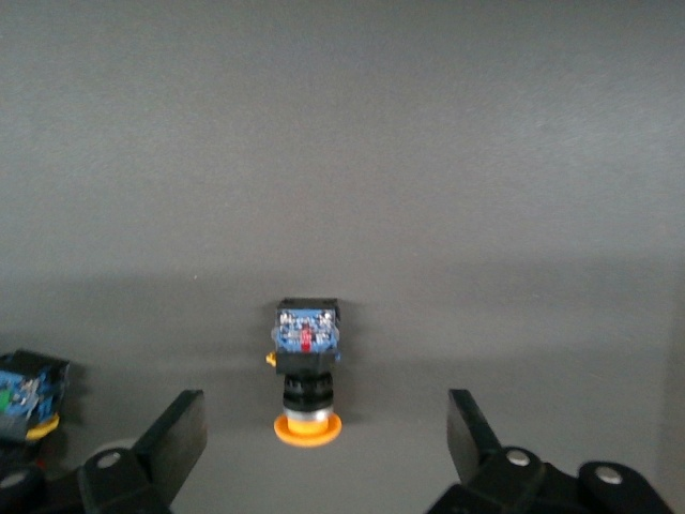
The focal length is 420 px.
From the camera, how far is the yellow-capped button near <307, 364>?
It's 0.226 m away.

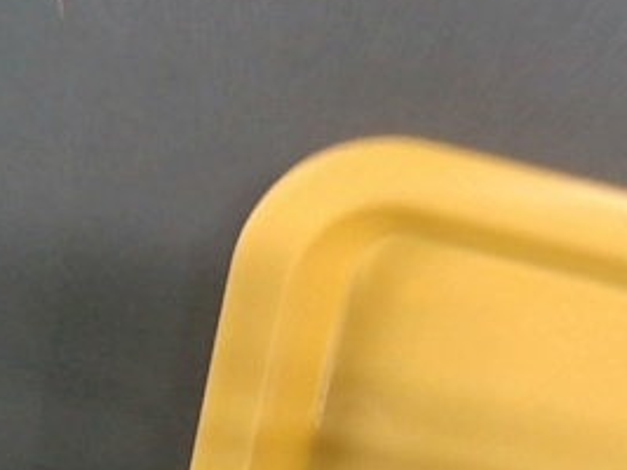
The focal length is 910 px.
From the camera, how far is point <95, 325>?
It's 0.251 m away.

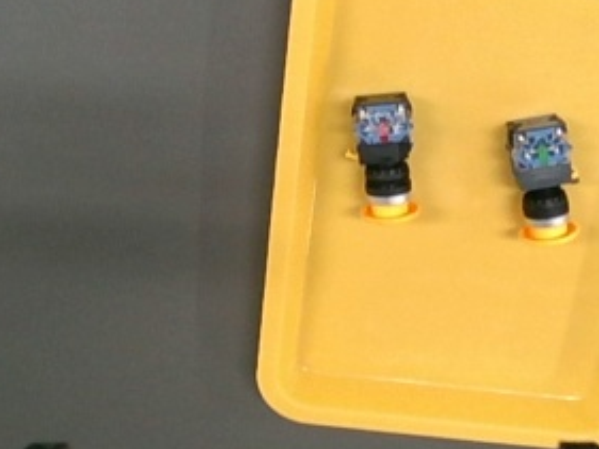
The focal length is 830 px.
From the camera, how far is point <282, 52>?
It's 0.513 m away.

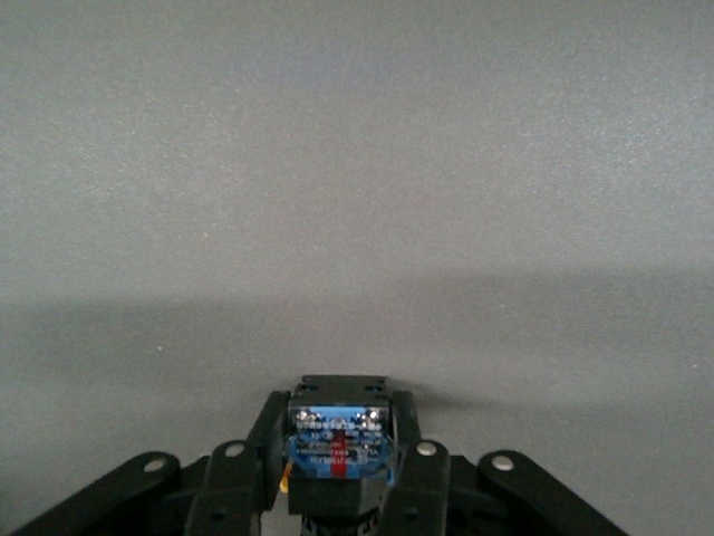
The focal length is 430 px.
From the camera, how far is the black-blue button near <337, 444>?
It's 0.139 m away.

